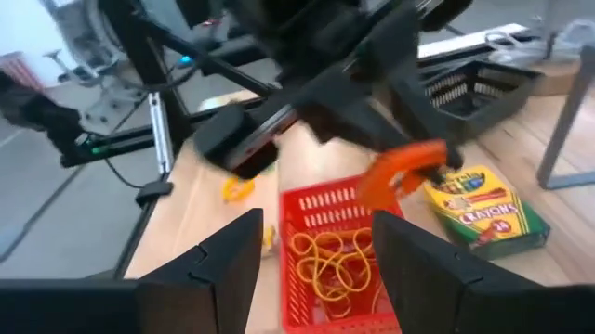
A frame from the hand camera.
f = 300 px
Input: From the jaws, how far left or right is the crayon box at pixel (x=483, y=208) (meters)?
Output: right 0.173
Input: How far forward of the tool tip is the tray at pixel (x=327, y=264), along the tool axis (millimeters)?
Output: 147
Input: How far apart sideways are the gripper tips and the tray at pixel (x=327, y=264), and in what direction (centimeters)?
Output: right 2.2
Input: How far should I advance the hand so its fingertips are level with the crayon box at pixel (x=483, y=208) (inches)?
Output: 6.5
